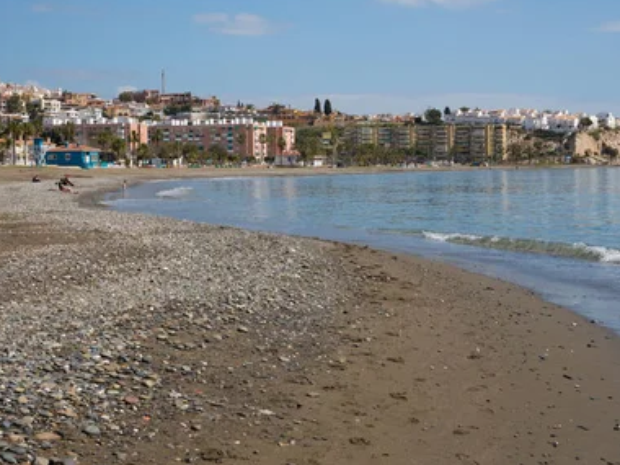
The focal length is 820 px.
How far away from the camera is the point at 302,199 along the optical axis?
2340 inches

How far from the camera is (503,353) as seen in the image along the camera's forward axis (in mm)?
10696

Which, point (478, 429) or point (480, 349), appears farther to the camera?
point (480, 349)

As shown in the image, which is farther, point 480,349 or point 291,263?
point 291,263

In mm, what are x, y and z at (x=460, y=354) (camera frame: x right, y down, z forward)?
(1939, 1570, 10492)

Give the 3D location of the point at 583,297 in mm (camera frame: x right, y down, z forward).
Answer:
(5370, 1281, 15992)

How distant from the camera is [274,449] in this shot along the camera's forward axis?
6.57 meters

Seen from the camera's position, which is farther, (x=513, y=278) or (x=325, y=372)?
(x=513, y=278)

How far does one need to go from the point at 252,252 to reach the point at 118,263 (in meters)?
4.00

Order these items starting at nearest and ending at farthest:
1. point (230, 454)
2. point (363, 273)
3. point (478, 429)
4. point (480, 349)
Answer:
point (230, 454)
point (478, 429)
point (480, 349)
point (363, 273)

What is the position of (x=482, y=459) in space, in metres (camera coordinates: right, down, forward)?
(1.42, 1.87, 6.76)

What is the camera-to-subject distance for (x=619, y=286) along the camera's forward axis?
1760cm

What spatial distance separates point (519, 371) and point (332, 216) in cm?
3200

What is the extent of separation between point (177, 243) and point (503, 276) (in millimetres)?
8075

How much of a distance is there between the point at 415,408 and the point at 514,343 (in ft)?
12.3

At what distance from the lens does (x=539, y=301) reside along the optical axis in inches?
597

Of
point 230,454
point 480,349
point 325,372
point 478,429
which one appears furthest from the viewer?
point 480,349

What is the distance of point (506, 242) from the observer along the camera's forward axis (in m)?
26.8

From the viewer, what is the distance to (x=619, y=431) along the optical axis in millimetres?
7683

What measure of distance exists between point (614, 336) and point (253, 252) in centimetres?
929

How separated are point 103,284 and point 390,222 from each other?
25.0 m

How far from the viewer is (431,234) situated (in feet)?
99.2

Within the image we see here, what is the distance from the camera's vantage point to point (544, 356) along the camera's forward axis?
10.6 meters
